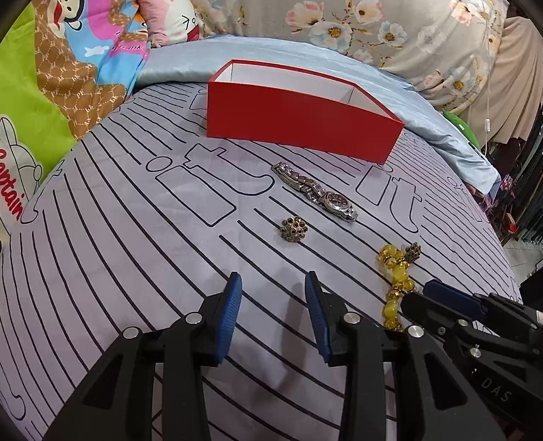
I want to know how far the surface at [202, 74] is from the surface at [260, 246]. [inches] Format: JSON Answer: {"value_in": 14.5}
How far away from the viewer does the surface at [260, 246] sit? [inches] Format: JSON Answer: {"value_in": 5.8}
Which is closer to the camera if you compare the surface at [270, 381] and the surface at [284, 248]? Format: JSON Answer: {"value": "surface at [270, 381]"}
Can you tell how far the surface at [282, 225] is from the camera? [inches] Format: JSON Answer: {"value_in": 6.3}
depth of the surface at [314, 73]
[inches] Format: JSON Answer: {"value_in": 12.2}
